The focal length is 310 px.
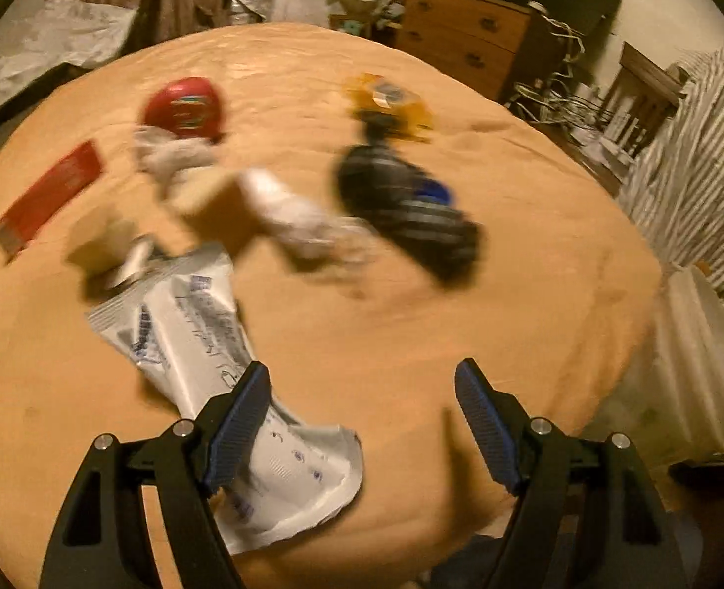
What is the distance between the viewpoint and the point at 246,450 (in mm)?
85

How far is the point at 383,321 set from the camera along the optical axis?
14.8 centimetres

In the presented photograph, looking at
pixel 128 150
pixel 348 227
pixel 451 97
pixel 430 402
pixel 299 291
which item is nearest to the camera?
pixel 430 402

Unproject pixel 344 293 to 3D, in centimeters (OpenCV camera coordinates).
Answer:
(-0.9, 0.0, 15.3)

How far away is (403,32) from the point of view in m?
1.182

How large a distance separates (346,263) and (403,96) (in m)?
0.182

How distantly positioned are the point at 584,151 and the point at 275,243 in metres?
1.041

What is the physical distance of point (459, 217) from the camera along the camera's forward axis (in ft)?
0.527

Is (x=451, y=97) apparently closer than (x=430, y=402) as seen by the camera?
No

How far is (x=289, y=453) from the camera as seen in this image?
0.094 m

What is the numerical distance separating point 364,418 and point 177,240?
14.3 centimetres

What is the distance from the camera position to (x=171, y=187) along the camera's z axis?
6.21 inches

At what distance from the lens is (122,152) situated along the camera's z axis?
0.666 ft

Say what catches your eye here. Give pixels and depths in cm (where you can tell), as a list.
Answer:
- striped fabric [697,137]
- white-grey foil pouch [203,340]: 10.2 cm
- yellow wrapper [385,103]: 23.7 cm
- black striped wrapper [405,212]: 16.4 cm
- orange bedspread [410,330]: 14.8 cm
- red flat packet [49,197]

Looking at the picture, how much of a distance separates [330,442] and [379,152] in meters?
0.159

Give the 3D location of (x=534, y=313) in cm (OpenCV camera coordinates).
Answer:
(10.5, 1.2, 16.4)

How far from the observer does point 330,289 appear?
0.153 meters

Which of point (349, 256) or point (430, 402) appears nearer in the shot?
point (430, 402)
